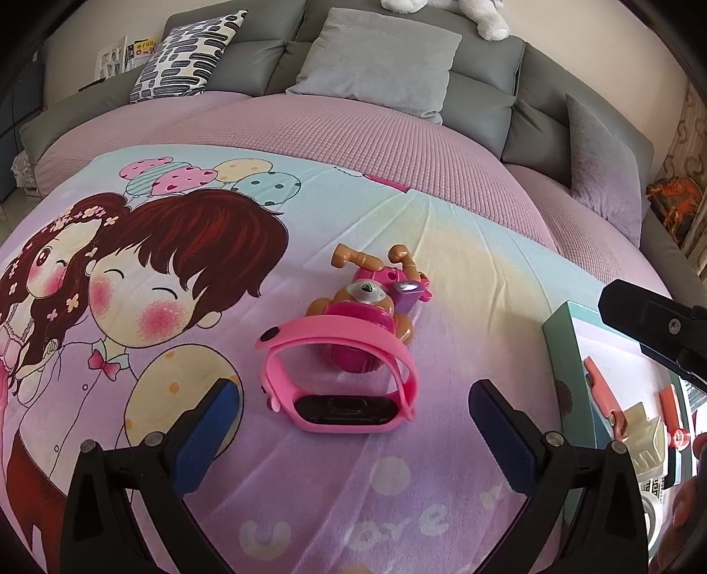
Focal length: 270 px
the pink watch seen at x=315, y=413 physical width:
58mm
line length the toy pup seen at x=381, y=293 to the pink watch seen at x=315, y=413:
59mm
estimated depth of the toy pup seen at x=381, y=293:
120mm
